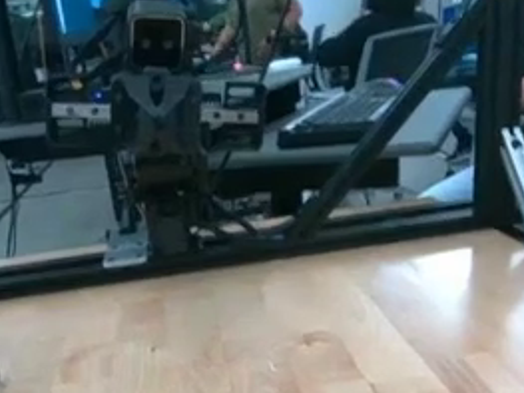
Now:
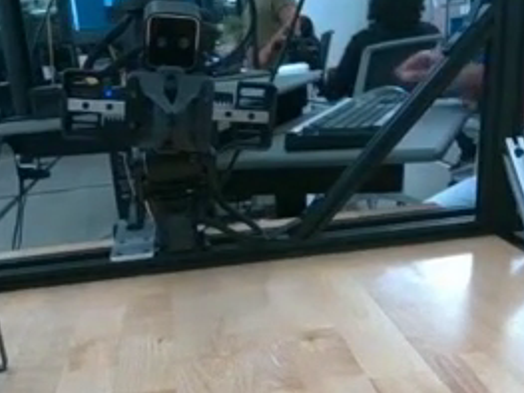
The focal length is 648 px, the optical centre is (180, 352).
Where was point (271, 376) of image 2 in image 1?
[268, 383]
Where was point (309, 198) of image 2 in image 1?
[305, 195]
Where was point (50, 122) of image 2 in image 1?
[37, 128]
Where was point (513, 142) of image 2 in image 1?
[509, 133]
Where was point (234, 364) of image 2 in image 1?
[229, 371]
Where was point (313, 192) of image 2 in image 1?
[310, 188]
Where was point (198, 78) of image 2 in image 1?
[184, 79]
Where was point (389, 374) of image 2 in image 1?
[389, 377]
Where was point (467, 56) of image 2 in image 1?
[460, 46]
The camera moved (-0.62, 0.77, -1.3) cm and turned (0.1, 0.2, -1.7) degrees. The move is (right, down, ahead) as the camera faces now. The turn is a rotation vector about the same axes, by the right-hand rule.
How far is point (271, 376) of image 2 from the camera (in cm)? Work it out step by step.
Match in image 1: (268, 383)
Lens distortion: small
Without the rotation = (268, 383) rotated by (-0.1, -0.2, 1.7) degrees = (265, 387)
Disparity in y = 387 − 376 = 11 px
Pixels from centre = 387 − 352 = 35 px
Depth = (focal length × move down − pixels from centre × move ahead) ÷ disparity = (648 × 0.77 − 35 × (-1.3)) ÷ 11 = (498.96 − (-45.5)) ÷ 11 = 544.46 ÷ 11 = 49.5 cm
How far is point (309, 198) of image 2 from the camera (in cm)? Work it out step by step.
Match in image 1: (305, 195)
Lens distortion: small
Without the rotation = (305, 195) rotated by (-0.1, -0.2, 1.7) degrees = (307, 200)
Disparity in x = 307 − 309 = -2 px, too small to triangulate
Depth ≈ 98.3 cm
